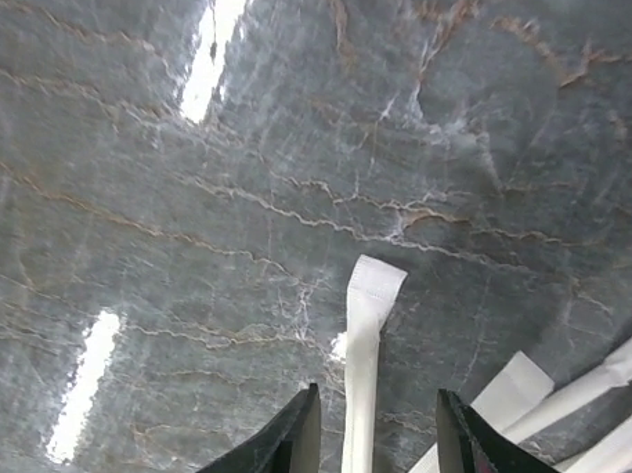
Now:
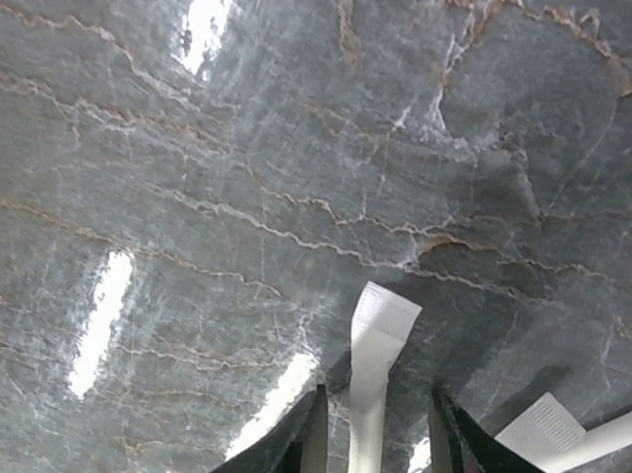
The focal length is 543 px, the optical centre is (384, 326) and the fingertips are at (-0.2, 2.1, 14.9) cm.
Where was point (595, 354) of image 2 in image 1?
[558, 315]
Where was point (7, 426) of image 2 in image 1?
[23, 417]
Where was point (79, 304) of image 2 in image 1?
[104, 288]
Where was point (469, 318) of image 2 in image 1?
[448, 285]
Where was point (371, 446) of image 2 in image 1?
[364, 418]
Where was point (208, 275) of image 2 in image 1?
[221, 255]
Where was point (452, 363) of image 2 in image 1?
[435, 330]
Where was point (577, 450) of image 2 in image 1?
[550, 407]
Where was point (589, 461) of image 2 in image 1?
[561, 418]
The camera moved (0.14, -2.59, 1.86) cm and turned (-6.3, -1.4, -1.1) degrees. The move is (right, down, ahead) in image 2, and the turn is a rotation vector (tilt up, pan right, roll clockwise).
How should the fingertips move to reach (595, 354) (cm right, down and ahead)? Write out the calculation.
Match in image 1: (558, 315)
Lens distortion: small
With the camera's turn undone = (558, 315) rotated by (6.3, 1.4, 1.1) degrees = (575, 258)
Parallax in y = 258 - 354 = -96 px
Pixels from centre = 258 - 326 = -68 px
Depth = (focal length * move down - pixels from centre * move ahead) / parallax = (543 * (-2.59) - (-68) * 1.86) / (-96) = (-1406.37 - (-126.48)) / (-96) = -1279.89 / (-96) = 13.3 cm
Right of the camera = (x - centre x) * depth / focal length = (595 - 384) * 13.3 / 543 = 5.2 cm
Down from the camera = (y - centre y) * depth / focal length = (354 - 326) * 13.3 / 543 = 0.7 cm
Offset = (right, down, depth) - fingertips = (5.2, 0.7, 13.3) - (-0.2, 2.1, 14.9) = (5.4, -1.4, -1.6) cm
Between the fingers? no
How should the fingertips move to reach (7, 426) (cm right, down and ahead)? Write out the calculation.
Match in image 1: (23, 417)
Lens distortion: small
With the camera's turn undone = (23, 417) rotated by (6.3, 1.4, 1.1) degrees = (45, 349)
Parallax in y = 349 - 426 = -77 px
Pixels from centre = 349 - 326 = 23 px
Depth = (focal length * move down - pixels from centre * move ahead) / parallax = (543 * (-2.59) - 23 * 1.86) / (-77) = (-1406.37 - 42.78) / (-77) = -1449.15 / (-77) = 18.8 cm
Right of the camera: about -13.3 cm
Down from the camera: about 3.5 cm
Offset = (right, down, depth) - fingertips = (-13.3, 3.5, 18.8) - (-0.2, 2.1, 14.9) = (-13.1, 1.4, 3.9) cm
Between the fingers? no
